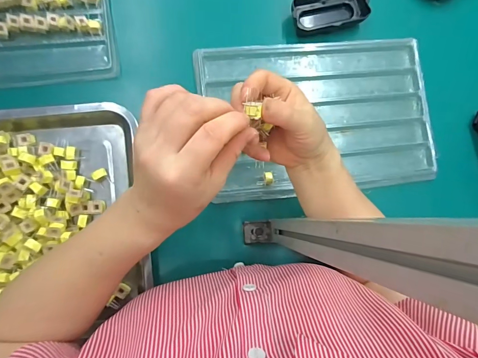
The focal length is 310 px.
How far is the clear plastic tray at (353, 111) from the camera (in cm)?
44.6
